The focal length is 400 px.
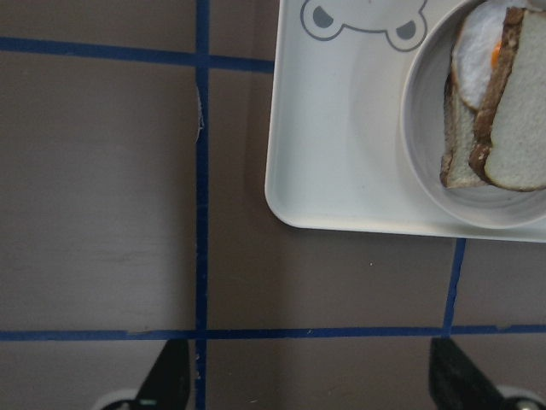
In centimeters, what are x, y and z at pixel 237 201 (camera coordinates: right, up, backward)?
(-3.2, 0.5, -34.1)

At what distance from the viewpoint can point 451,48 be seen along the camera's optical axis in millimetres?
322

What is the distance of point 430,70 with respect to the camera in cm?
33.1

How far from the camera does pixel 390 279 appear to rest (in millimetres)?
377

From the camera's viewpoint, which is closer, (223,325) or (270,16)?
(270,16)

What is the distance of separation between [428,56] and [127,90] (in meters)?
0.243

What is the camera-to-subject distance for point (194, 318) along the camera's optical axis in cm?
36.0

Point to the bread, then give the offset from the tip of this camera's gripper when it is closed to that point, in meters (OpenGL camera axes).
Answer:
(522, 112), offset (0.179, 0.130, -0.145)

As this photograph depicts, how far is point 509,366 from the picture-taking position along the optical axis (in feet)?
1.370

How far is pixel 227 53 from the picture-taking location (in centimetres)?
31.3

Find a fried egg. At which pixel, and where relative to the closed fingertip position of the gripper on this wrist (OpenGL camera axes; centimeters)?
(475,53), offset (14.5, 17.8, -14.9)

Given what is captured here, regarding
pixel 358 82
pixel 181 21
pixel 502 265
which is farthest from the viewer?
pixel 502 265

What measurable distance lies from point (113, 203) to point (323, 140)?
0.604 ft

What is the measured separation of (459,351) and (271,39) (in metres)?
0.266

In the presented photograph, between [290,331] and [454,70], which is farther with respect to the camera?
[290,331]

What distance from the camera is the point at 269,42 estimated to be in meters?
0.316

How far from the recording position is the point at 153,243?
340 millimetres

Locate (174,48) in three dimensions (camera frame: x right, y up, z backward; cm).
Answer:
(-7.8, 12.3, -30.8)

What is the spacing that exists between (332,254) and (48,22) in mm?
294
